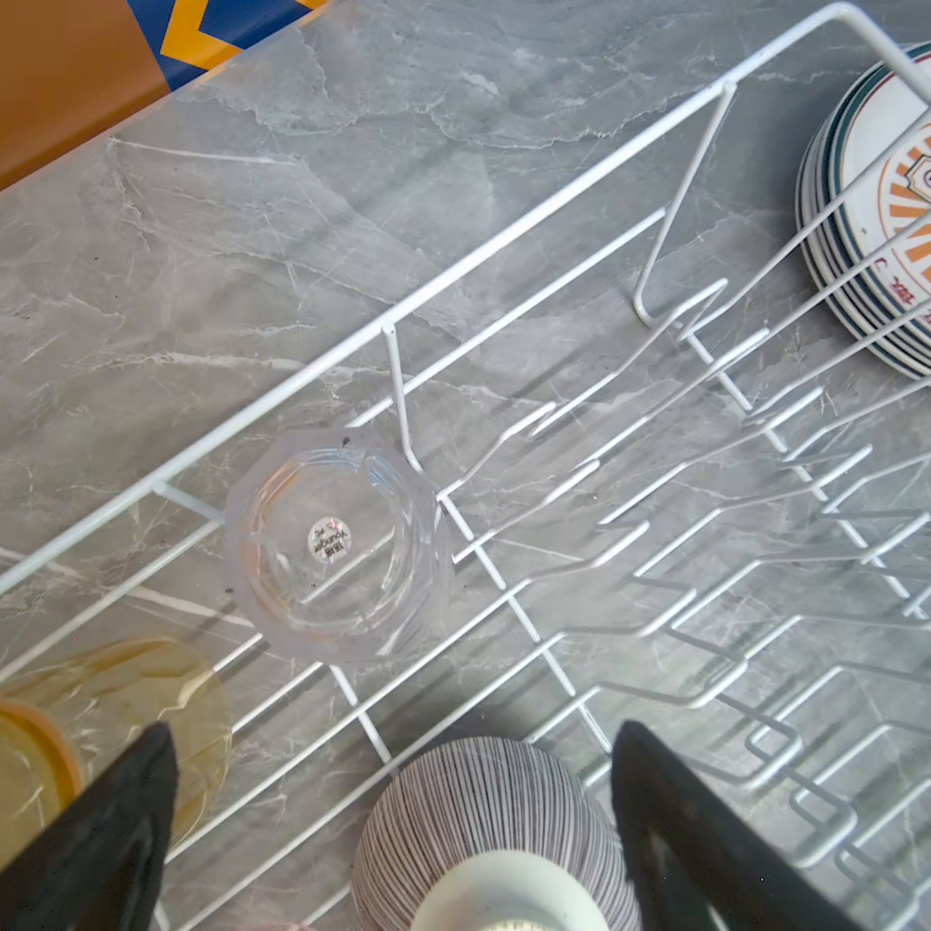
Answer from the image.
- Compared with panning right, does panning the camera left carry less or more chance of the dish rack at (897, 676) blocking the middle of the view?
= less
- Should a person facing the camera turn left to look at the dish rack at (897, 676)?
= yes
